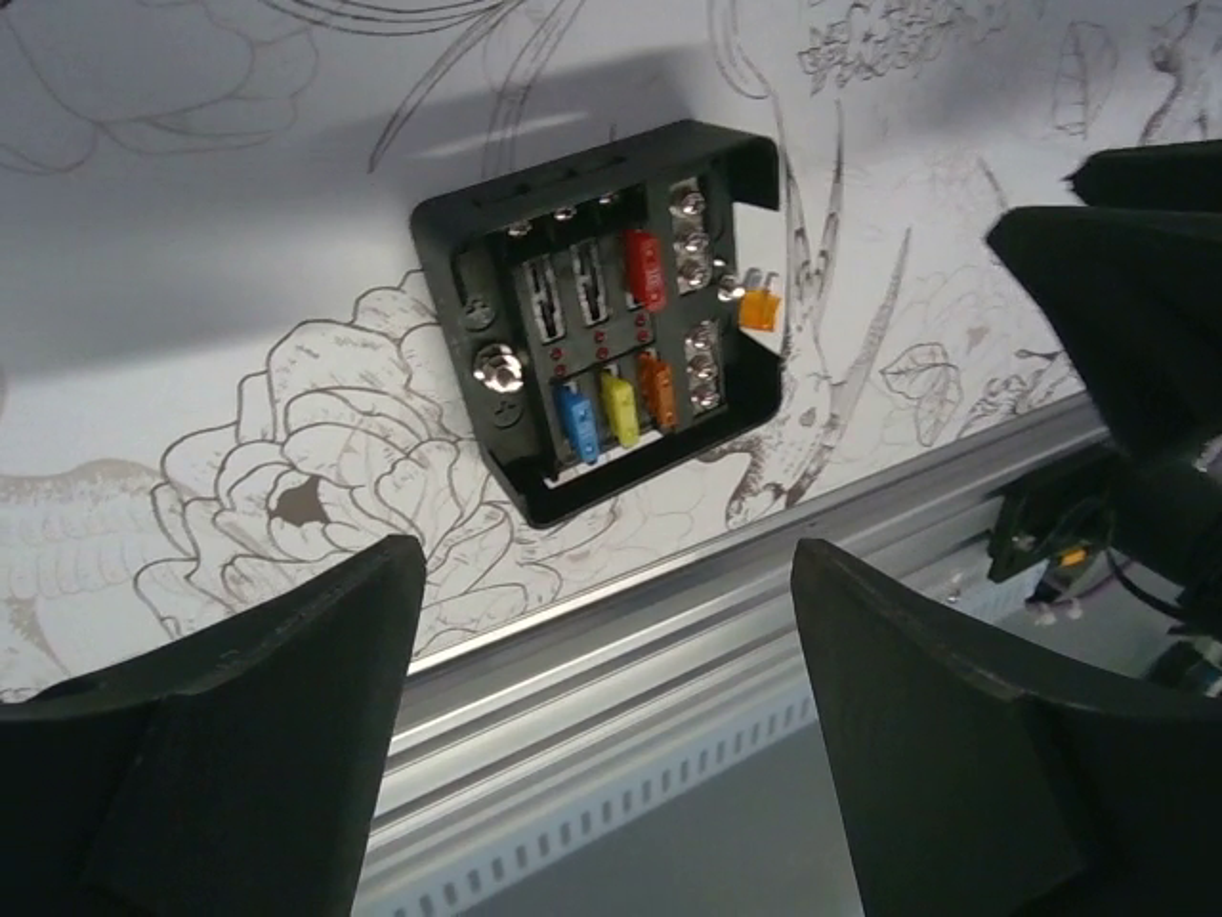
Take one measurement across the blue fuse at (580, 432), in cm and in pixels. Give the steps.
Real size ≈ 2.0 cm
Edges: (572, 390), (586, 463)
Apparent size = √((586 − 572)² + (463 − 390)²) = 74 px
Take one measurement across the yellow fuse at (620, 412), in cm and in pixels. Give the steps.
Real size ≈ 1.9 cm
Edges: (616, 377), (625, 445)
Apparent size = √((625 − 616)² + (445 − 377)²) = 69 px
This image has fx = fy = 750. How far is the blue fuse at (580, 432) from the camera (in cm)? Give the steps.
Depth = focal length × real size / apparent size = 750 × 2.0 / 74 = 20.3 cm
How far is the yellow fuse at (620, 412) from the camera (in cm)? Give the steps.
Depth = focal length × real size / apparent size = 750 × 1.9 / 69 = 20.7 cm
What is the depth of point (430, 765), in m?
0.280
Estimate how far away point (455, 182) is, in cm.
18.3
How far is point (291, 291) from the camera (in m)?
0.176
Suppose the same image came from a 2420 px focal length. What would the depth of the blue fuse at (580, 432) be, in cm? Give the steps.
Depth = focal length × real size / apparent size = 2420 × 2.0 / 74 = 65.4 cm
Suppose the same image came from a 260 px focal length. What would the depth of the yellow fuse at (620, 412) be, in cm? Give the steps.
Depth = focal length × real size / apparent size = 260 × 1.9 / 69 = 7.2 cm
